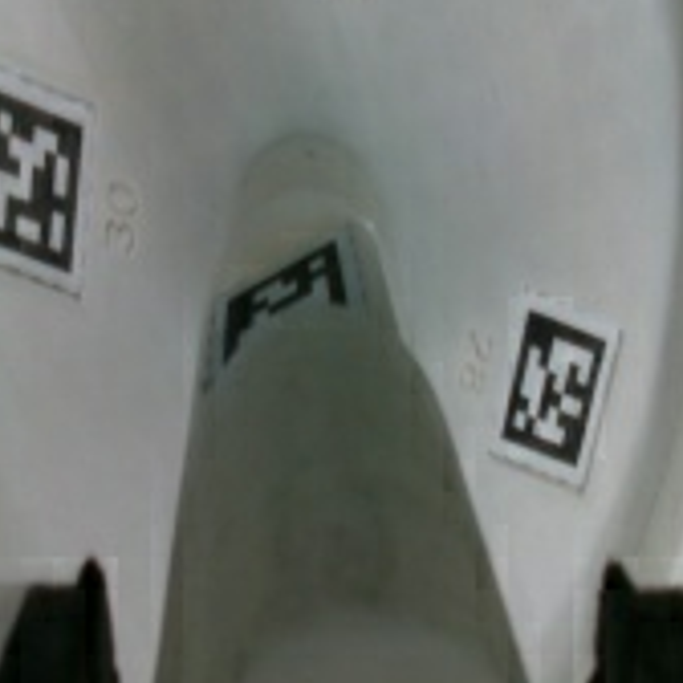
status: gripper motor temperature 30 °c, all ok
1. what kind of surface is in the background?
it's a plain, smooth whitish surface with a curved edge on the right.
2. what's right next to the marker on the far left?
a faint number on the white surface
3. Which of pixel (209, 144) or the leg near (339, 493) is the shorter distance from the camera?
The leg near (339, 493)
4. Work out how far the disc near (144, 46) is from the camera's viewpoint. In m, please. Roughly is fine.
About 0.14 m
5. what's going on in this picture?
a blurry close-up of a pale, leg-like part sticking toward the camera in front of a whitish surface, with black and white square markers and dark gripper tips at the bottom corners.
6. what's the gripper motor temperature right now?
the gripper motor is at 30 °c.
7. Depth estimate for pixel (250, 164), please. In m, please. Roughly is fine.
About 0.14 m
